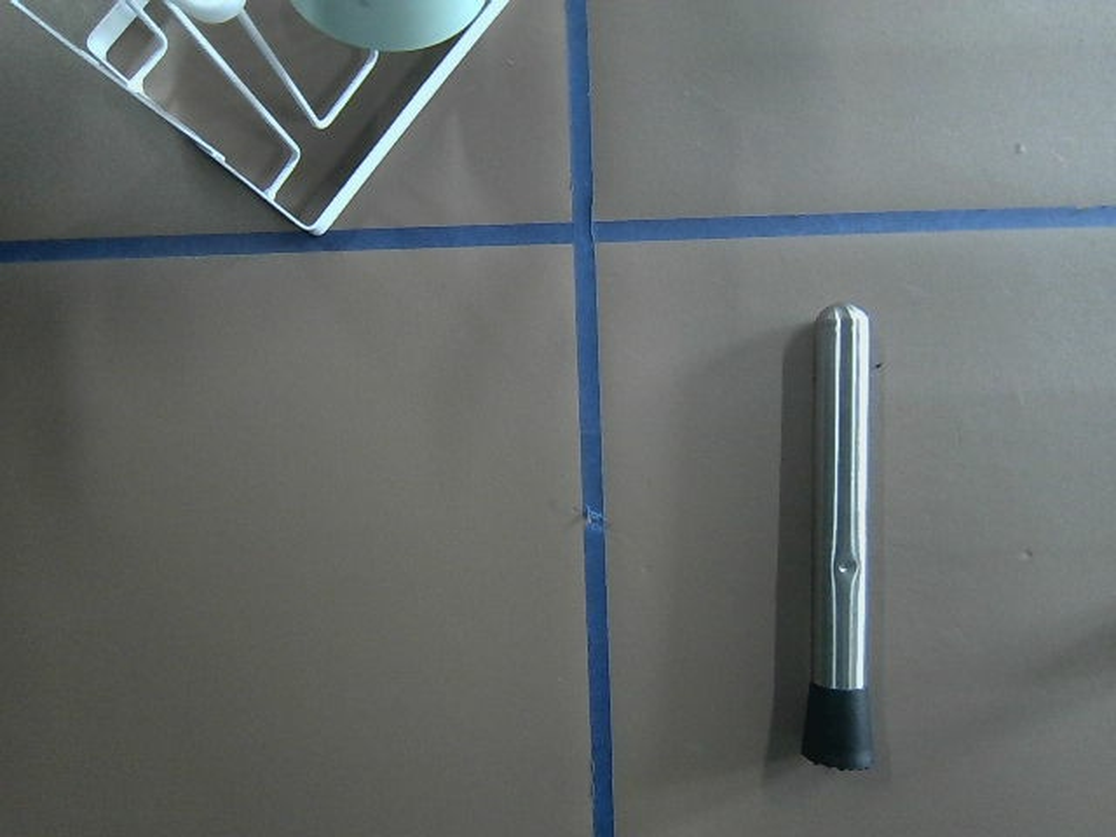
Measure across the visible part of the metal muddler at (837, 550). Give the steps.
Actual span ≈ 20.8 cm
Edge pixels: (837, 306), (837, 768)
Apparent span = 768 − 306 = 462 px
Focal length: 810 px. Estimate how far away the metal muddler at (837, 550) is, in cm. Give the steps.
Depth = focal length × actual span ÷ apparent span = 810 × 20.8 ÷ 462 = 36.5 cm
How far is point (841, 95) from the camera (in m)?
0.378
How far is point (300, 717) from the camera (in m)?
0.381
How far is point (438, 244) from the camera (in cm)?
37.6
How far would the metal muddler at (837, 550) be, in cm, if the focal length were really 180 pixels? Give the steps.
Depth = focal length × actual span ÷ apparent span = 180 × 20.8 ÷ 462 = 8.1 cm
